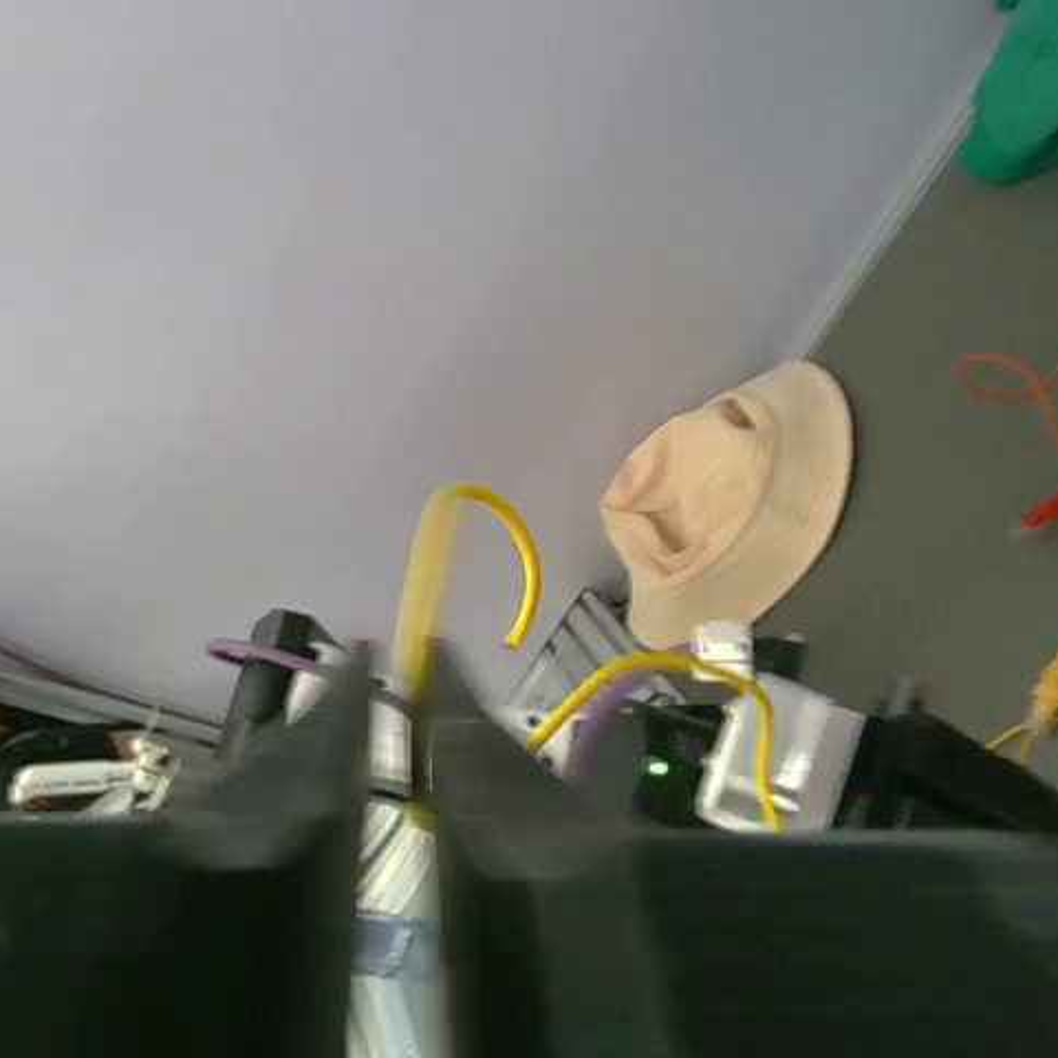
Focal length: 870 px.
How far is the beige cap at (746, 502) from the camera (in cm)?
71.5
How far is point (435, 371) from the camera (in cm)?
76.4
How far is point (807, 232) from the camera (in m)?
0.790
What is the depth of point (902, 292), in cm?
71.1
